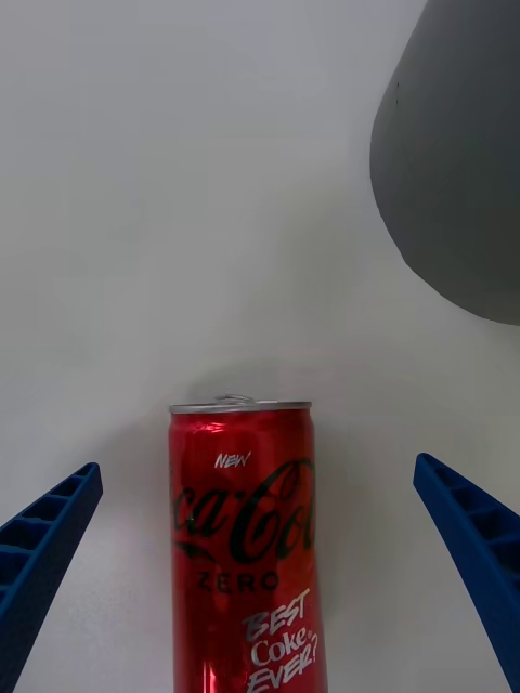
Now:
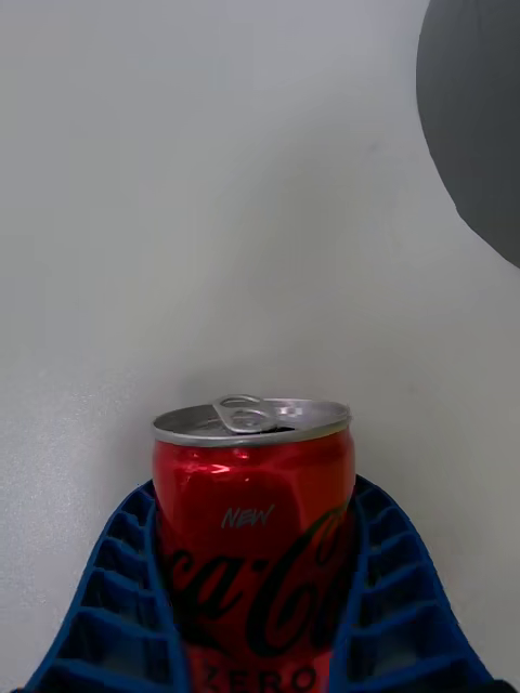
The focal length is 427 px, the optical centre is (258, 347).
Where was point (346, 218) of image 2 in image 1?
[315, 264]
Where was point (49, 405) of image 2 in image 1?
[81, 403]
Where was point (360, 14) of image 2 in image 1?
[326, 115]
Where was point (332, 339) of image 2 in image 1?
[303, 357]
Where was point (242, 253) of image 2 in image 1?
[234, 290]
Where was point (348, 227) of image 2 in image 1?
[317, 271]
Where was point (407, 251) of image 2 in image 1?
[364, 290]
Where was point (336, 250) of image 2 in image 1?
[307, 289]
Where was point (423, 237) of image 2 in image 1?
[376, 279]
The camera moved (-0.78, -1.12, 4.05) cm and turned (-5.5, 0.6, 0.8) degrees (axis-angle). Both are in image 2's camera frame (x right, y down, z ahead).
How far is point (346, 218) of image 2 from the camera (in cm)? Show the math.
Match in image 1: (315, 264)
Lens distortion: small
Corrected for the turn = (315, 264) rotated by (5.5, -0.6, -0.8) degrees = (310, 220)
Parallax in x = 310 - 346 = -36 px
Pixels from centre = 310 - 258 = 52 px
Depth = (focal length · move right - pixels from centre · move ahead) / parallax = (427 · (-0.78) - 52 · 4.05) / (-36) = (-333.06 - 210.6) / (-36) = -543.66 / (-36) = 15.1 cm
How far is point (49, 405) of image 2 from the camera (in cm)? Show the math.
Match in image 1: (81, 403)
Lens distortion: small
Corrected for the turn = (81, 403) rotated by (5.5, -0.6, -0.8) degrees = (78, 364)
Parallax in y = 364 - 405 = -41 px
Pixels from centre = 364 - 347 = 17 px
Depth = (focal length · move down - pixels from centre · move ahead) / parallax = (427 · (-1.12) - 17 · 4.05) / (-41) = (-478.24 - 68.85) / (-41) = -547.09 / (-41) = 13.3 cm
